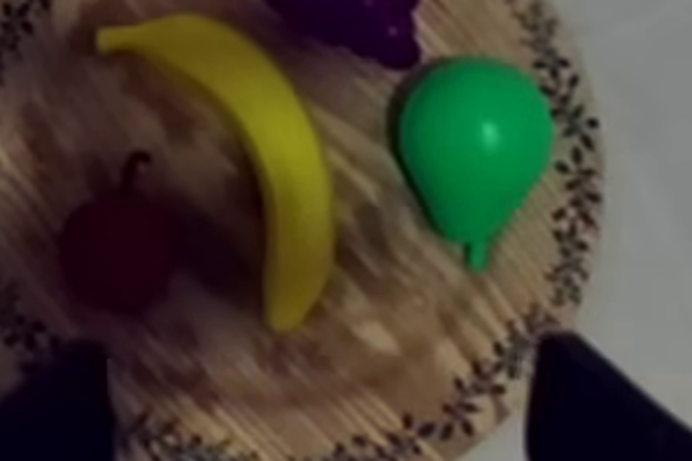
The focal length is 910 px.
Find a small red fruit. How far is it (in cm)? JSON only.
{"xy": [119, 247], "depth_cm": 33.7}
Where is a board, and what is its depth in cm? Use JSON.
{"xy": [50, 19], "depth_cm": 36.7}
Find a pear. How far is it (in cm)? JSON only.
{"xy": [474, 140], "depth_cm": 36.0}
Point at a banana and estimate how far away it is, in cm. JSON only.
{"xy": [287, 171], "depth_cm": 35.9}
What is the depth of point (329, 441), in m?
0.384
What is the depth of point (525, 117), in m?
0.361
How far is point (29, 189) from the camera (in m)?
0.361
